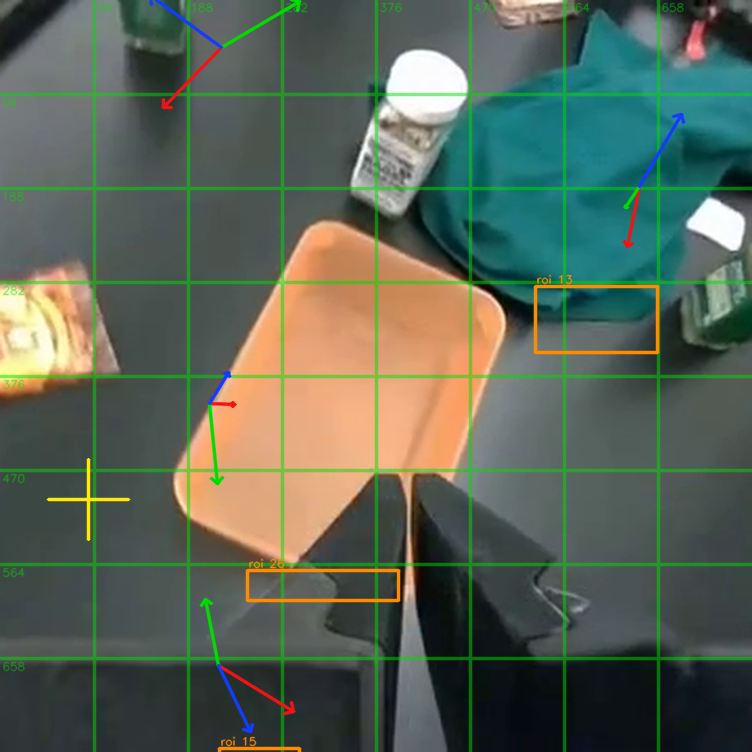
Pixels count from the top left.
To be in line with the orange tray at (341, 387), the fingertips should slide 14 mm left.
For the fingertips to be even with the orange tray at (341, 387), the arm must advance 287 mm.
